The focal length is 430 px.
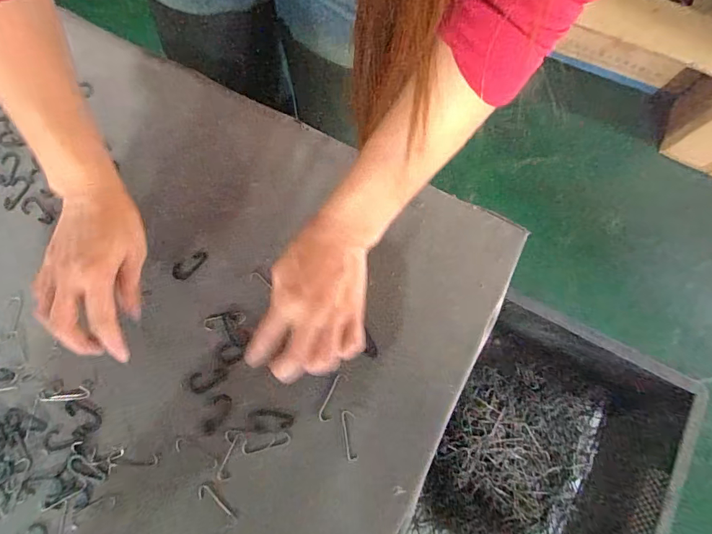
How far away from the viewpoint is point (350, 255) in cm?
33.6

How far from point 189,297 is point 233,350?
0.067 metres

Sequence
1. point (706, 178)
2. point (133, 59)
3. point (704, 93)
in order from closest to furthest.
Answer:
point (133, 59) < point (704, 93) < point (706, 178)

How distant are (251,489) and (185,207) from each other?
0.877 ft

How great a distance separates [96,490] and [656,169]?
4.942ft

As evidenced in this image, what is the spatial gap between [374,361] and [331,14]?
1.174 ft

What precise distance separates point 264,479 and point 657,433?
42.2 centimetres

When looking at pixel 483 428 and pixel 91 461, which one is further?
pixel 483 428

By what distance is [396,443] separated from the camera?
383 mm

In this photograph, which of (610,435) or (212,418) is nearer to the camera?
(212,418)

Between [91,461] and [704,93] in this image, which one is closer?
[91,461]

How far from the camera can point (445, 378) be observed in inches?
15.66

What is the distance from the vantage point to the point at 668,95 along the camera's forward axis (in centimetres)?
123.3

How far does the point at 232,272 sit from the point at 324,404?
0.495 ft

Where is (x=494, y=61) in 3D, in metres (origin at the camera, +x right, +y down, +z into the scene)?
(0.077, -0.116, 0.248)

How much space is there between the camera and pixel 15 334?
1.219 feet

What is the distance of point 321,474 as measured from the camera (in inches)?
14.54

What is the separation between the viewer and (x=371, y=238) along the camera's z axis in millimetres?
336

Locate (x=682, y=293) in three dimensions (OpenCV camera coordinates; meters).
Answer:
(0.816, 0.068, 1.159)

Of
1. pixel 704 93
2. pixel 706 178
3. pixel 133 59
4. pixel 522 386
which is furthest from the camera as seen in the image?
pixel 706 178

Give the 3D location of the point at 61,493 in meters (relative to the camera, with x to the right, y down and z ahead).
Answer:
(-0.254, 0.195, 0.345)

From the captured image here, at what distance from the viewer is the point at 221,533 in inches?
13.75

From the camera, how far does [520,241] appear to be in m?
0.432
